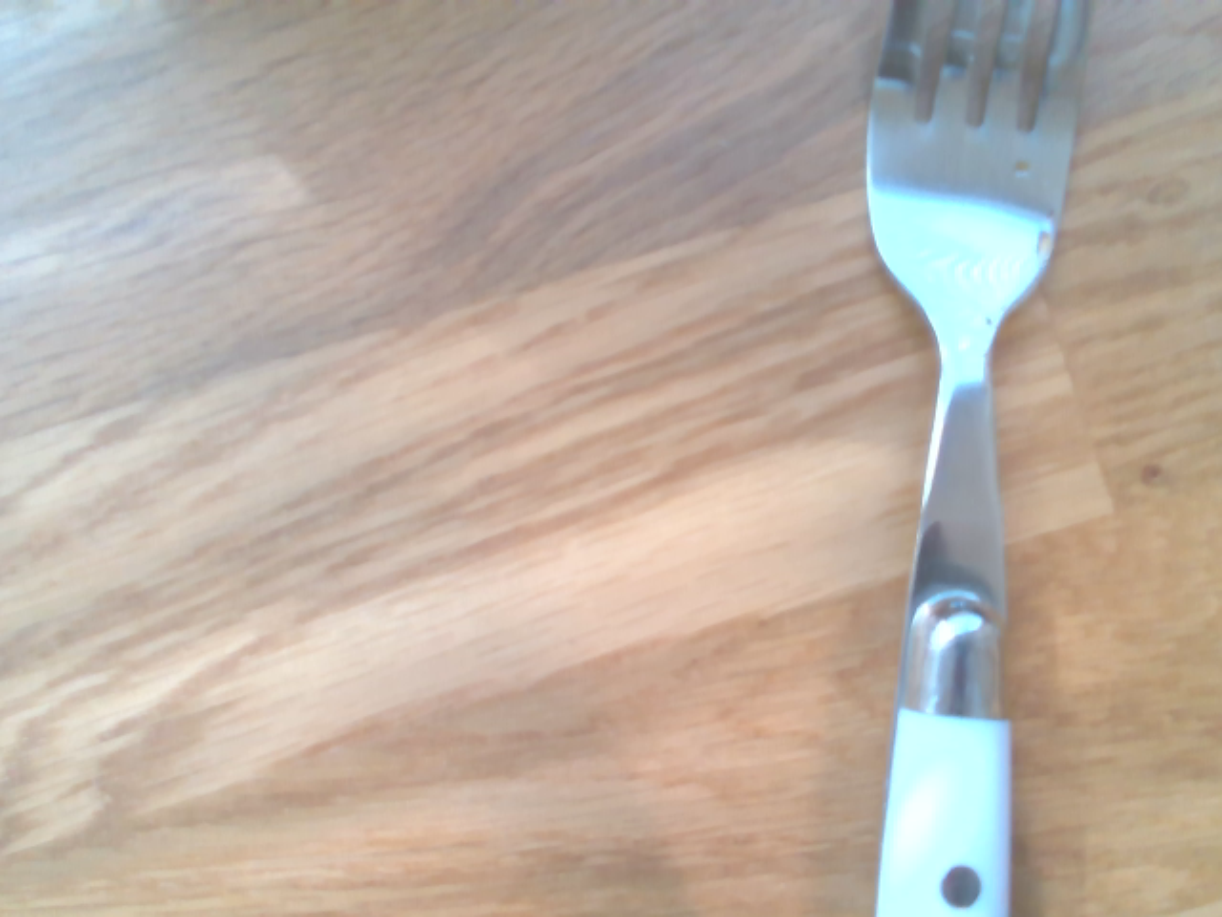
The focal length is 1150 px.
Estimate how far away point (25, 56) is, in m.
0.150
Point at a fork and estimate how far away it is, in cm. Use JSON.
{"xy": [965, 195], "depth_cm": 15.0}
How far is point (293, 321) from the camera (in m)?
0.148
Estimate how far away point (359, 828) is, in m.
0.144
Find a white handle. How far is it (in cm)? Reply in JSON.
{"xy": [948, 793], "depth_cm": 13.6}
